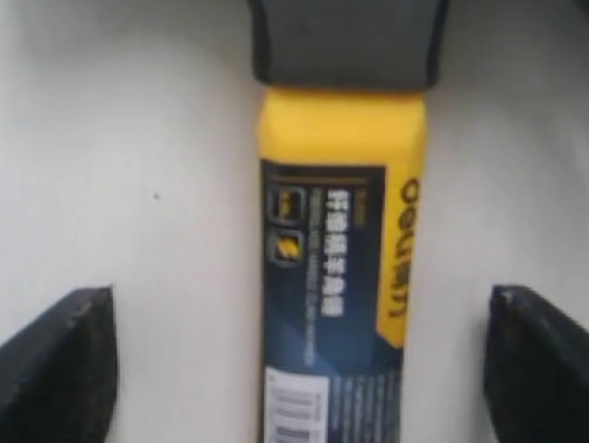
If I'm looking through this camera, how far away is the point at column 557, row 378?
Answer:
Approximately 3.7 in.
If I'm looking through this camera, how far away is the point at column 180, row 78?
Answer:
Approximately 4.3 in.
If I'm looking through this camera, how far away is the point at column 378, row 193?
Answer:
Approximately 3.7 in.
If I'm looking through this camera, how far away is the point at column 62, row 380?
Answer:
Approximately 3.9 in.
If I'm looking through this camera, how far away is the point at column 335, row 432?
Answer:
Approximately 4.3 in.
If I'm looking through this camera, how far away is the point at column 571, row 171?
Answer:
Approximately 4.7 in.
